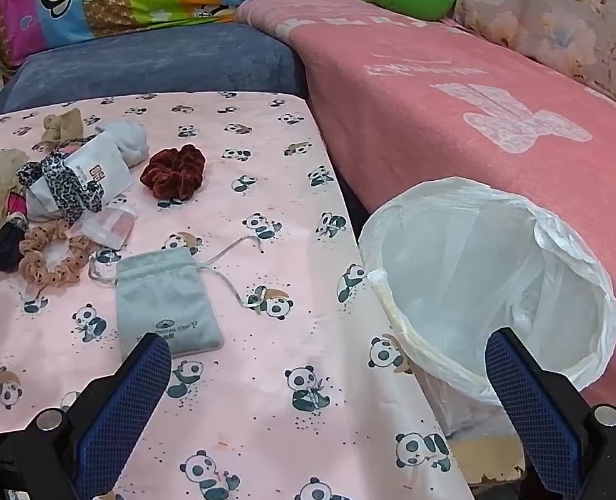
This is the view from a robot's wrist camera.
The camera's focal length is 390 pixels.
(1) Does the surface at (161, 187) appear deeper in the image than the surface at (414, 41)? True or false?
Solution: False
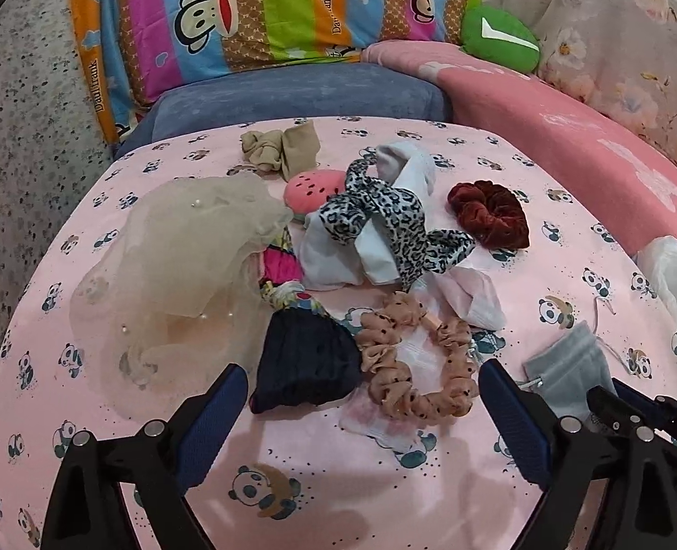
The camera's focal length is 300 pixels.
(2) Does the surface at (461, 137) appear deeper in the image than the surface at (378, 324)? True or false?
Solution: True
